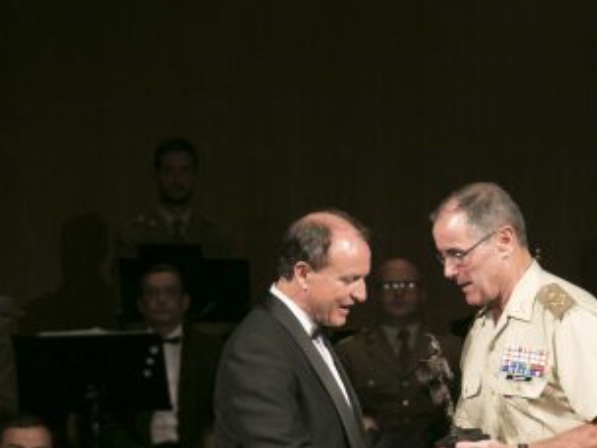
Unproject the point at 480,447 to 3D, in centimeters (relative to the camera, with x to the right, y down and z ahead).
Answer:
(48, 59, 1123)

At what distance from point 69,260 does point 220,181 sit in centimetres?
103

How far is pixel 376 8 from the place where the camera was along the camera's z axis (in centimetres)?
2570

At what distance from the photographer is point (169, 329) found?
67.5 ft

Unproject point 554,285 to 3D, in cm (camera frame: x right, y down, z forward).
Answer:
(71, 17, 1162)

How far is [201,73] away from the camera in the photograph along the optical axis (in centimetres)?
2576

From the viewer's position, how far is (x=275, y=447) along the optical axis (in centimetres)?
1114

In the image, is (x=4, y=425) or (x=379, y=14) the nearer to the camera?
(x=4, y=425)

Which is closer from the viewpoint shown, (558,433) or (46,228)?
(558,433)

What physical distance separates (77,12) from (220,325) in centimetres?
458

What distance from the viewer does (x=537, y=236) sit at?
25.5 meters

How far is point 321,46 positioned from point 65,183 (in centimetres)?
176

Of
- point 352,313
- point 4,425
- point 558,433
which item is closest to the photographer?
point 558,433

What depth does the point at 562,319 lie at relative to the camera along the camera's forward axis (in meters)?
11.4

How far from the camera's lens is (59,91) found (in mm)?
25744

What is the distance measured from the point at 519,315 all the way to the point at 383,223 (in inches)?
552

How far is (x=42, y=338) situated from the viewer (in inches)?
729

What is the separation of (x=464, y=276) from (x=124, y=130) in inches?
556

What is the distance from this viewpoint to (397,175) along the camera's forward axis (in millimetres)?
25679

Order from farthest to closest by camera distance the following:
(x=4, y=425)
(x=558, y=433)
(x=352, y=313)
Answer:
(x=352, y=313) → (x=4, y=425) → (x=558, y=433)

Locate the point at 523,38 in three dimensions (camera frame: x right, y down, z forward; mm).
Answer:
(1367, -1129, 25632)

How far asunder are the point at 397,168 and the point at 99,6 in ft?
6.76

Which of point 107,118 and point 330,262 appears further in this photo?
point 107,118
